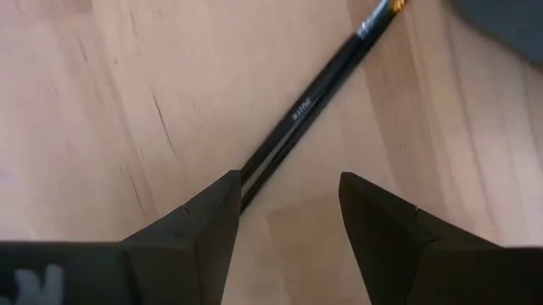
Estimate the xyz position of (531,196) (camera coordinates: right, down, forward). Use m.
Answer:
(0.145, 0.023, 0.150)

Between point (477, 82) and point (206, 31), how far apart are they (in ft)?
0.46

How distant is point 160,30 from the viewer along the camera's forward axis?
4.65 inches

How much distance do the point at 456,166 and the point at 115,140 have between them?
0.17 m

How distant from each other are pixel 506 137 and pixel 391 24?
0.289 feet

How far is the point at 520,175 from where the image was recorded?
0.487 feet

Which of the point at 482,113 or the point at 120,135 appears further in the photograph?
the point at 482,113

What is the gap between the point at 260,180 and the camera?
0.13 meters

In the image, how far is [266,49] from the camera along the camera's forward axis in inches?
4.93

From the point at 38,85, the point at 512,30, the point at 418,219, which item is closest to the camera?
the point at 418,219

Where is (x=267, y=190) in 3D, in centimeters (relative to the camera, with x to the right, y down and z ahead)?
(-0.1, 1.7, 12.8)

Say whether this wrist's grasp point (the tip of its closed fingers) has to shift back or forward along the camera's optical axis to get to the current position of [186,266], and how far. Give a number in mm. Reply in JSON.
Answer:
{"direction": "back", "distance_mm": 55}

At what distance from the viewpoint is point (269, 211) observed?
0.13 m

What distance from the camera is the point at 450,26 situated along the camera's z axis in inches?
5.42

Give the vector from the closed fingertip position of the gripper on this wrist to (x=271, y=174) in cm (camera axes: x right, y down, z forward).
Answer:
(-1.0, -0.9, 1.8)

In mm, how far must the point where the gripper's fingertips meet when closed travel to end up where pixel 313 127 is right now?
39

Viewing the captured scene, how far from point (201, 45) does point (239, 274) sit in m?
0.11

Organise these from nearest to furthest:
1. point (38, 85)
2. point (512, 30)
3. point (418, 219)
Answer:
point (418, 219), point (38, 85), point (512, 30)

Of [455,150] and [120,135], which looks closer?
[120,135]

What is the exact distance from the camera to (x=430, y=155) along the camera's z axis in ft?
0.46

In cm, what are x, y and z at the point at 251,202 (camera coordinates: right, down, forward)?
(-0.8, 2.2, 12.8)

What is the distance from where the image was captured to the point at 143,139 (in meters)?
0.12

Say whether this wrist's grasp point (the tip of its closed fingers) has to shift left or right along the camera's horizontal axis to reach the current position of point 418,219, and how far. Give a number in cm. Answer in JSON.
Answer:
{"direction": "right", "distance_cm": 2.6}

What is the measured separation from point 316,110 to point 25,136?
0.12m

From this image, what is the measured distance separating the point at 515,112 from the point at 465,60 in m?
0.04

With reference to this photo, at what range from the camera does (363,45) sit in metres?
0.13

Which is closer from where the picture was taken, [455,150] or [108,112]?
[108,112]
